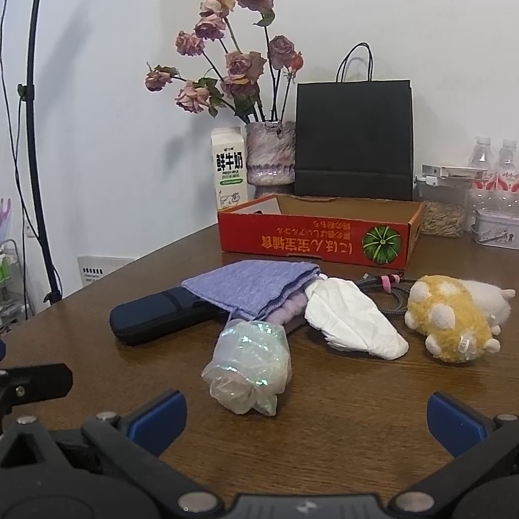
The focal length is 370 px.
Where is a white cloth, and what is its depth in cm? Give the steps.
Location: (352, 319)
Opposite edges: (311, 282), (387, 360)
Apparent size = sqrt((387 - 311)^2 + (360 - 282)^2) = 109 px
True size: about 10.5 cm
Distance from the camera = focal length * true size / apparent size = 370 * 10.5 / 109 = 35.6 cm
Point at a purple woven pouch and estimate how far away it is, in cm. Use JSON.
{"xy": [253, 284], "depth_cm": 36.1}
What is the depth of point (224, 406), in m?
0.27
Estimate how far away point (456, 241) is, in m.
0.69
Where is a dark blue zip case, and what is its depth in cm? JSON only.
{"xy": [156, 314], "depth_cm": 35.3}
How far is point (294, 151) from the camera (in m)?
0.76
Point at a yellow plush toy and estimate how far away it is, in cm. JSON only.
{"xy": [451, 319], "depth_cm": 28.4}
